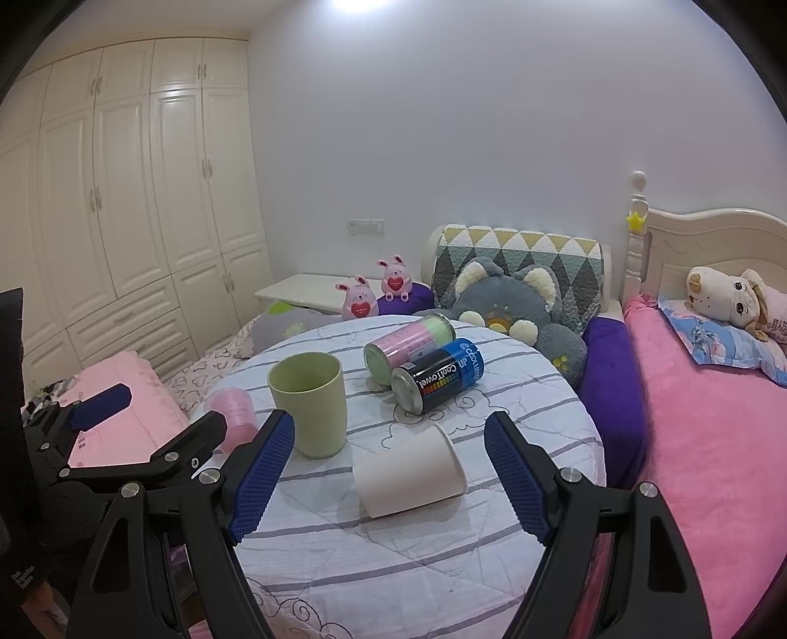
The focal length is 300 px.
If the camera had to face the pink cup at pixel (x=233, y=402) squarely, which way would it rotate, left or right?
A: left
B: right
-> A: left
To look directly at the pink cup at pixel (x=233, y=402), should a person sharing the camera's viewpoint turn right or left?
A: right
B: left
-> B: left
